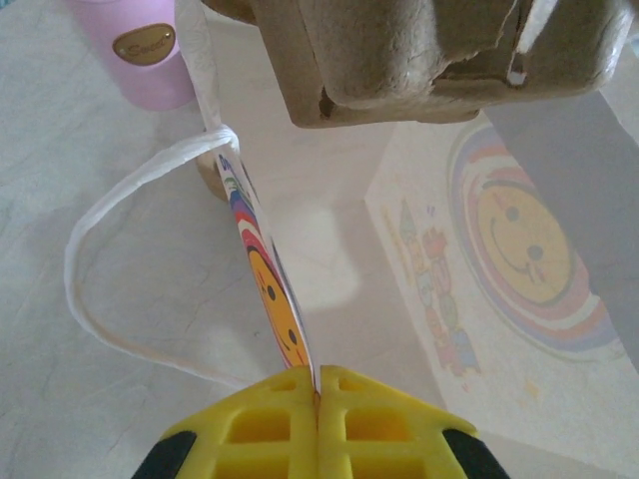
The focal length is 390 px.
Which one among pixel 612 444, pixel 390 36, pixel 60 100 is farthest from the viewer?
pixel 60 100

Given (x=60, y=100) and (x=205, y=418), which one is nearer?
(x=205, y=418)

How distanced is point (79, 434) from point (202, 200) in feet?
0.77

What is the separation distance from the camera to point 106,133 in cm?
43.2

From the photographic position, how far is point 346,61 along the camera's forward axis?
72 mm

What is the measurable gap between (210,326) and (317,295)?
3.98 inches

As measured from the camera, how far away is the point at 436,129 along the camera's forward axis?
1.382 ft

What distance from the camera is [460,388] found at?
0.34m

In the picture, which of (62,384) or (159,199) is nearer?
(62,384)

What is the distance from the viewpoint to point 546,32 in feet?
0.23

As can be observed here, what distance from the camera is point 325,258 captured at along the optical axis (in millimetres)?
372

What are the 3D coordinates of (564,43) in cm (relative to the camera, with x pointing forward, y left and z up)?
(7.1, -4.6, 3.6)

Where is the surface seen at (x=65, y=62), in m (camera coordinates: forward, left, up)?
(0.468, 0.300, 0.216)

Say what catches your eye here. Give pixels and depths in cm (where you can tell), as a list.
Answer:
- paper bag (272, 300)
- pink cup (151, 55): 37.2 cm

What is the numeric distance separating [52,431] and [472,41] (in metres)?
0.41

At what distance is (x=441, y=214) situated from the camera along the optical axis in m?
0.39

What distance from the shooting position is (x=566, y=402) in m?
0.33

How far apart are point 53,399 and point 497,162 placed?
0.48 metres
